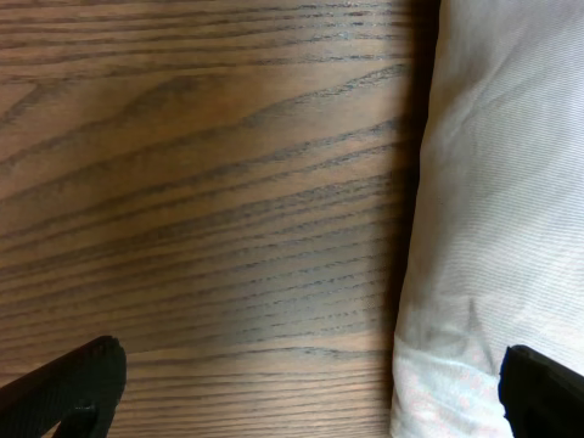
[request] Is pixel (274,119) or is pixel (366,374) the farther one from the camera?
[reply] pixel (366,374)
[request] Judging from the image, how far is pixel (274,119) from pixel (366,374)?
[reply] 13.2 centimetres
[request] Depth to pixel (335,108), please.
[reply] 15.2 centimetres
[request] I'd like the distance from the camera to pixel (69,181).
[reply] 15.9 centimetres
